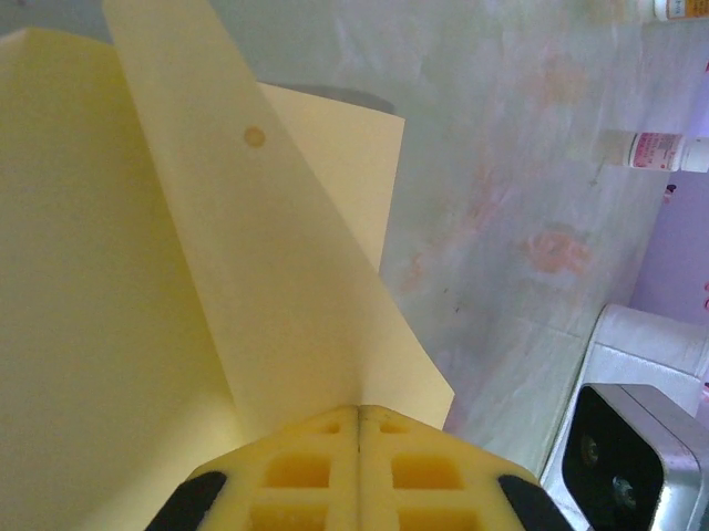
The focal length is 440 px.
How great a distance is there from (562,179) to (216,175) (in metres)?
0.22

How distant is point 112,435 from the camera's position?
0.08m

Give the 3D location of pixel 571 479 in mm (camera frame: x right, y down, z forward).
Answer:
(79, 78, 157)

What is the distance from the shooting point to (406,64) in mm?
117

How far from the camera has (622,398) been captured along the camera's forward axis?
13.9 centimetres

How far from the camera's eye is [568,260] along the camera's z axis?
29.3cm

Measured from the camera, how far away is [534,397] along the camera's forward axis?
320 mm

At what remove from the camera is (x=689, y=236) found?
588 mm

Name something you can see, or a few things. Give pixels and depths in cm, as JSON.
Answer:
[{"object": "sheet", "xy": [166, 288], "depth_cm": 7.8}]

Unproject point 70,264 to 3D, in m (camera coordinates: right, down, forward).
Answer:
(-0.044, 0.000, 0.067)

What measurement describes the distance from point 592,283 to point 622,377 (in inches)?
4.15

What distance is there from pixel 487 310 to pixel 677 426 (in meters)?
0.09

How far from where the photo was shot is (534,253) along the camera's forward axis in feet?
0.78

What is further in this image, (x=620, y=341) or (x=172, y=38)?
(x=620, y=341)

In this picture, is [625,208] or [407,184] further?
[625,208]

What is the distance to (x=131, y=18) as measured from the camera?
0.203 ft

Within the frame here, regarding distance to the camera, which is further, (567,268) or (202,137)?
(567,268)

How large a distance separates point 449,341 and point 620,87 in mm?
220
